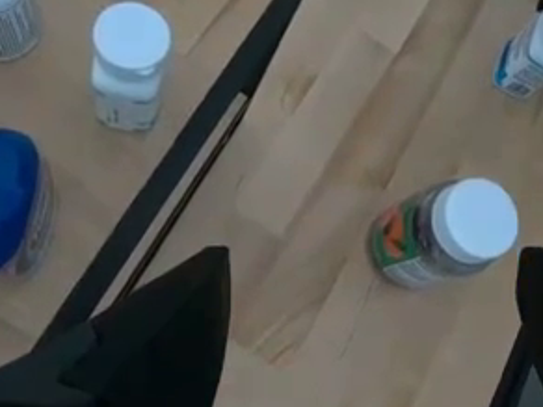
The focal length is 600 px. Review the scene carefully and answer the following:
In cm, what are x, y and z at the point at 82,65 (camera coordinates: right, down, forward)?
(-12.1, -8.9, 39.6)

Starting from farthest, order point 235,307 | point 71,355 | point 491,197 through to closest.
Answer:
point 235,307 > point 491,197 > point 71,355

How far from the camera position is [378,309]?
448mm

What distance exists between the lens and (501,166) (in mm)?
498

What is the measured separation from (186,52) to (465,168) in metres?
0.244

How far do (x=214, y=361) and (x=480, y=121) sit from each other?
45.8cm

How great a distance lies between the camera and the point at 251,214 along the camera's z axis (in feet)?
1.456

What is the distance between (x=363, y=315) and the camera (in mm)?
445

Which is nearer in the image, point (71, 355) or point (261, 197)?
point (71, 355)

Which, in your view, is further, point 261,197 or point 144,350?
point 261,197

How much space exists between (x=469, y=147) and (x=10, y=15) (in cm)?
35.2

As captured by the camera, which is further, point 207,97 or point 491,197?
point 491,197

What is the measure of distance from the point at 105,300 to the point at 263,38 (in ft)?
0.436

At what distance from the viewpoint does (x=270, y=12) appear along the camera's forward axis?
28.0 centimetres

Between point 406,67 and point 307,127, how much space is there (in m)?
0.107

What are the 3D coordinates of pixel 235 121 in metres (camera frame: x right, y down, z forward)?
(-0.025, -0.059, 0.430)

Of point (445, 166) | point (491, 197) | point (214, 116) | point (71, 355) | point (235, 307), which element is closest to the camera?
point (71, 355)

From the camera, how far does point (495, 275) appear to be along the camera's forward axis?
474mm

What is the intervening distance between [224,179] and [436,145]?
0.178 m

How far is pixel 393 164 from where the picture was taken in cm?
47.7

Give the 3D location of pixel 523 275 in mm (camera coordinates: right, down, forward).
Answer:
(44, 13, 103)

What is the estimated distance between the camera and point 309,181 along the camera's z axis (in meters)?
0.459

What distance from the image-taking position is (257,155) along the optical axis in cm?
45.5
